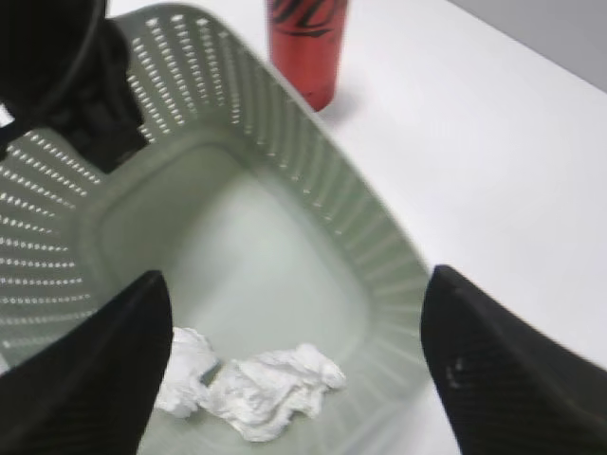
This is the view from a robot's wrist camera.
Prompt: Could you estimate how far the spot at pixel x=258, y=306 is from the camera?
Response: 299mm

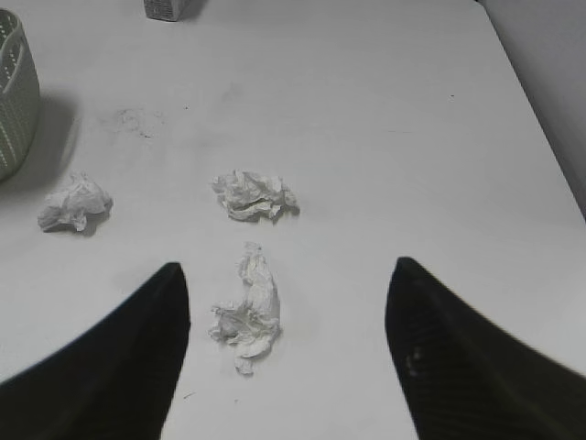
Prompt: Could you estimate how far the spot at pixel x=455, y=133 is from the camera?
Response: 441mm

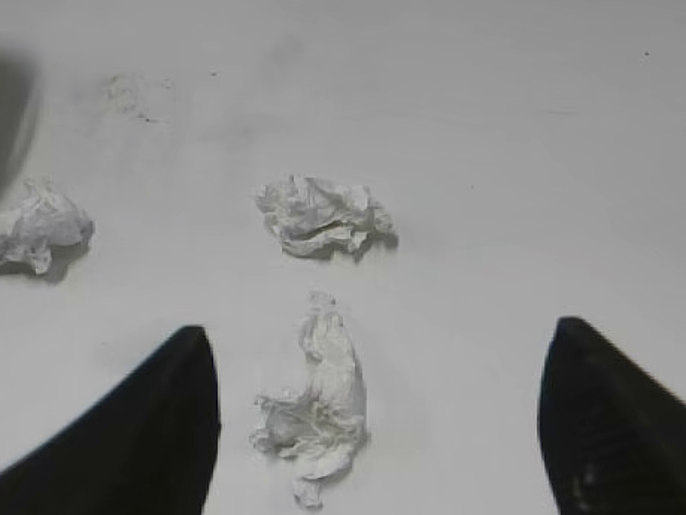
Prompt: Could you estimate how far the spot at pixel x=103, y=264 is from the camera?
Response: 368mm

